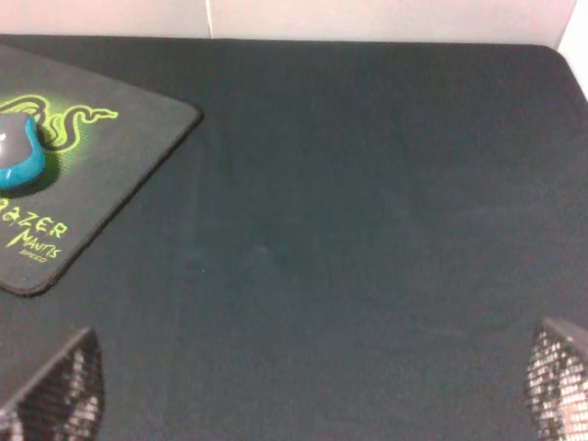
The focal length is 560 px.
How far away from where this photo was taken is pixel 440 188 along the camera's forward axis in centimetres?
49.7

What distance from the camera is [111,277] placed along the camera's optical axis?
430 millimetres

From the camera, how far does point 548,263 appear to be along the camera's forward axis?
447 millimetres

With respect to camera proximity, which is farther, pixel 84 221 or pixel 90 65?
pixel 90 65

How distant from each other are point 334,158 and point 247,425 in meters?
0.26

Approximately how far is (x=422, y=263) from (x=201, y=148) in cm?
22.9

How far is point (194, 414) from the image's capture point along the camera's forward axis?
36.2 cm

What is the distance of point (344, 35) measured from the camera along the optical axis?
64.7 cm

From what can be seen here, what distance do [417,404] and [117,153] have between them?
33.6cm

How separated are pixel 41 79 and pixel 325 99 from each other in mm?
294

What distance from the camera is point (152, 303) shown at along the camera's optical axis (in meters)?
0.41

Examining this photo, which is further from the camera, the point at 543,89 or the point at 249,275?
the point at 543,89

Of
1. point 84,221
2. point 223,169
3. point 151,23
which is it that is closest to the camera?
point 84,221

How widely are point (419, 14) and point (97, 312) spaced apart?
0.46 metres

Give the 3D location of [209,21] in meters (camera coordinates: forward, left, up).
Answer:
(0.633, 0.097, 0.224)

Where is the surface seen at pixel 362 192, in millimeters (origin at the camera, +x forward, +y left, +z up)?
(493, -59, 25)

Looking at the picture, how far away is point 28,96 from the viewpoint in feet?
1.85

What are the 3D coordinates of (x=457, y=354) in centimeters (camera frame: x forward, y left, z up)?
(39.4, -11.3, -9.3)

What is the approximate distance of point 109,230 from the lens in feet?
1.51

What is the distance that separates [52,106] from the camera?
1.821 feet

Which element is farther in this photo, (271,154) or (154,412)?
(271,154)

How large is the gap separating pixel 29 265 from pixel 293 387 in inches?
8.88

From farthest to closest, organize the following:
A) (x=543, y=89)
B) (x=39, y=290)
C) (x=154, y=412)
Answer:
(x=543, y=89) > (x=39, y=290) > (x=154, y=412)
